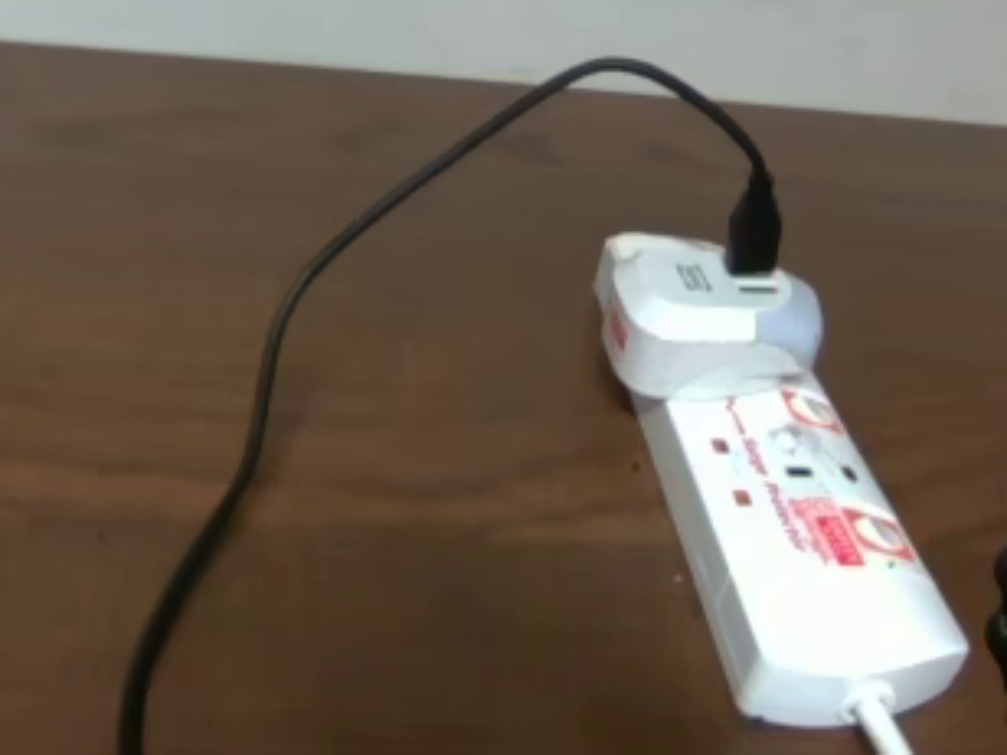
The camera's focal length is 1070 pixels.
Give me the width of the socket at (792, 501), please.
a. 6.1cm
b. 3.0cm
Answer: a
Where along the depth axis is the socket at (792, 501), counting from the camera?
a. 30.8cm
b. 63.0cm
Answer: a
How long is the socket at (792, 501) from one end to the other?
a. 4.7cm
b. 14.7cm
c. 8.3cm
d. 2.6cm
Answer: b
